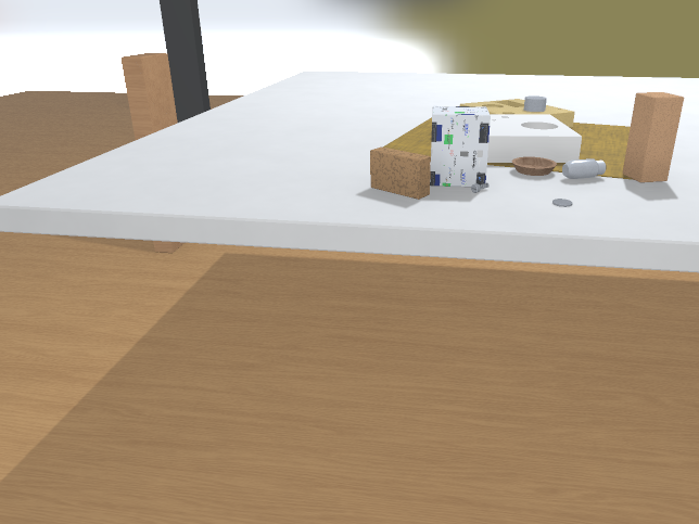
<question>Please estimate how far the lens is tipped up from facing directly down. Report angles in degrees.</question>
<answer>around 64 deg</answer>
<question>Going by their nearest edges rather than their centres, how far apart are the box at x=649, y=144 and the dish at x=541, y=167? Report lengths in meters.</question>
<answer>around 0.076 m</answer>
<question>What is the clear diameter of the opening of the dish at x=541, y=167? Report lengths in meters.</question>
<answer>around 0.043 m</answer>
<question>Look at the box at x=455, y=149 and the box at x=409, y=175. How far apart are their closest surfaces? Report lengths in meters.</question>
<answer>around 0.026 m</answer>
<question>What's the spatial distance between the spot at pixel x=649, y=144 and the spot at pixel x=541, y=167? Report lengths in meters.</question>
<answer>around 0.116 m</answer>
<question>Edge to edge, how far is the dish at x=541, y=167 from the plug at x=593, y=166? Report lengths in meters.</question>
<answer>around 0.011 m</answer>
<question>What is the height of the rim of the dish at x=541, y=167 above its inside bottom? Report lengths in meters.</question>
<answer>around 0.008 m</answer>
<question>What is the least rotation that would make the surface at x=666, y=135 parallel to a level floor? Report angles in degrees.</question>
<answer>around 90 deg</answer>
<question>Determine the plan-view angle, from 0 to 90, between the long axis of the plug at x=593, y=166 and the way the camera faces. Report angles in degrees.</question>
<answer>around 80 deg</answer>
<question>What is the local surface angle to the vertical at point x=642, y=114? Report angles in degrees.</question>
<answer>around 0 deg</answer>
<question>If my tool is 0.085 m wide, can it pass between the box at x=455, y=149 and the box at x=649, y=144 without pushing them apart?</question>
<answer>yes</answer>
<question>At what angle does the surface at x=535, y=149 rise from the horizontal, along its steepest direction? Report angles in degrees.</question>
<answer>around 90 deg</answer>
